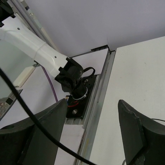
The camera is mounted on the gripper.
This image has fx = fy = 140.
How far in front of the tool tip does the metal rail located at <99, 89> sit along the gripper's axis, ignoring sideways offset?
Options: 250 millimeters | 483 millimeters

250 millimeters

